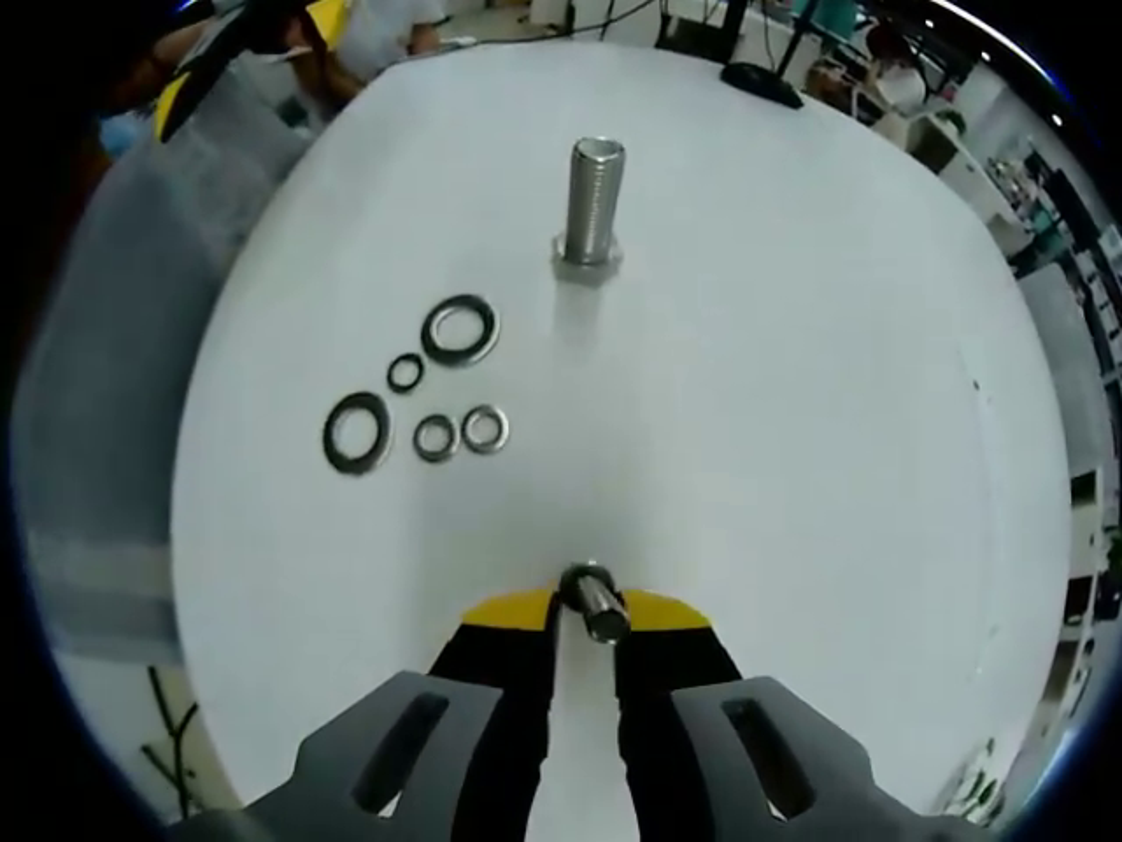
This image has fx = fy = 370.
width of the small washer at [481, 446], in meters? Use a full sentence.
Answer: For the small washer at [481, 446], the width is 0.018 m.
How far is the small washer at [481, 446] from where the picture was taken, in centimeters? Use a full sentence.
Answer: The depth of the small washer at [481, 446] is 13.8 cm.
